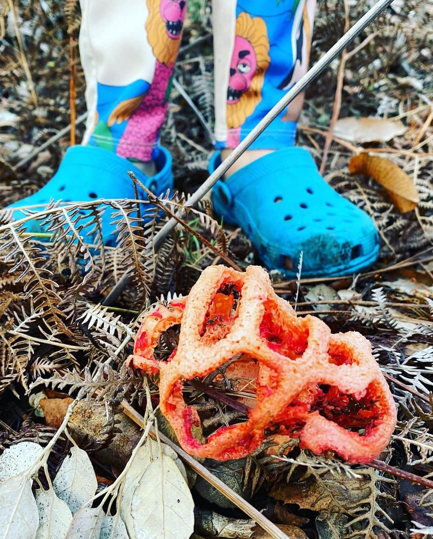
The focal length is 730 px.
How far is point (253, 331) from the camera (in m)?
0.327
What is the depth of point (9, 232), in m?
0.399
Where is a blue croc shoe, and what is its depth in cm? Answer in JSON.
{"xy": [294, 216], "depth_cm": 58.9}
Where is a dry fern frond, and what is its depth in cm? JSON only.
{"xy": [132, 247], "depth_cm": 40.3}
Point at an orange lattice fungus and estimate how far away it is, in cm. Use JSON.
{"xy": [278, 363], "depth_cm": 32.2}
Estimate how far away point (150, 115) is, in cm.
61.9
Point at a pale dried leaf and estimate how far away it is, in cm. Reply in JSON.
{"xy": [138, 473], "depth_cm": 37.0}
